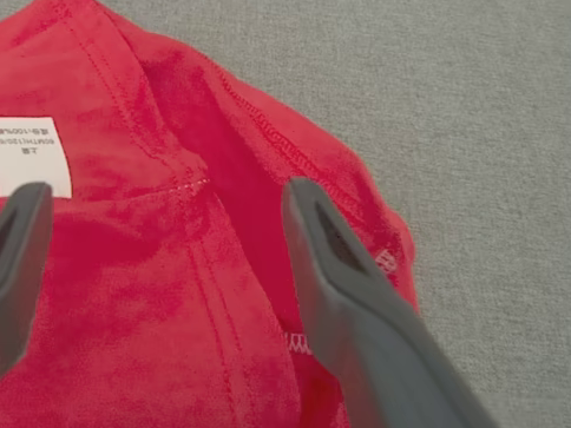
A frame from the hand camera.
Operator: From where the camera stands, is the surface at (555,218) or the label at pixel (24,156) closer? Answer in JSON.
Robot: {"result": "label at pixel (24,156)"}
Operator: Which of these two is further from the camera: the surface at (107,35), the surface at (188,21)? Answer in JSON.
Robot: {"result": "surface at (188,21)"}
Operator: distance from camera to the surface at (509,235) in cm? Answer in JSON.
Robot: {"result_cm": 25.0}
Operator: Depth to the surface at (407,47), please. Answer in cm. Answer in JSON.
Robot: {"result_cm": 29.8}
